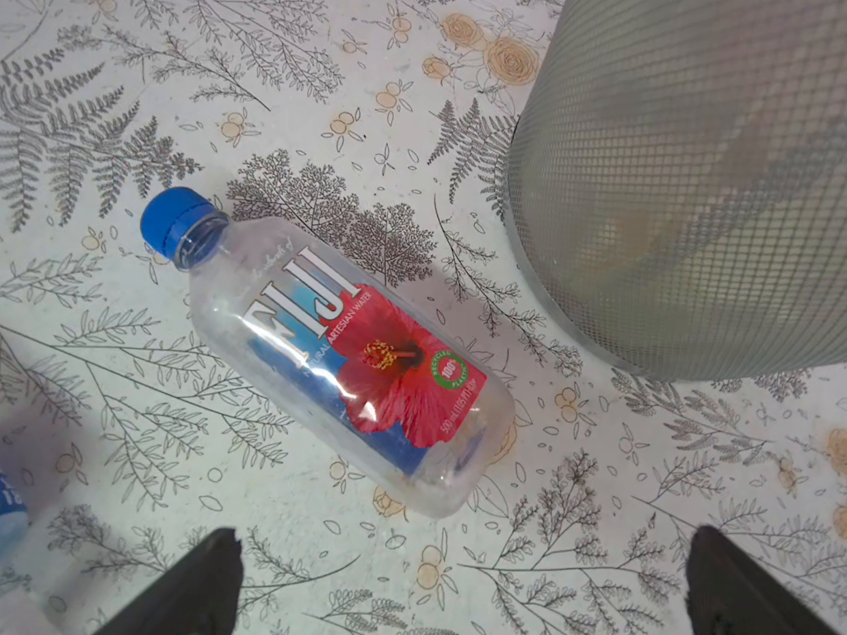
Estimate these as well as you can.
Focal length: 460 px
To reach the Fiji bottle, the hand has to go left.
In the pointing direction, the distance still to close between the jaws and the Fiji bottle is 0.094 m.
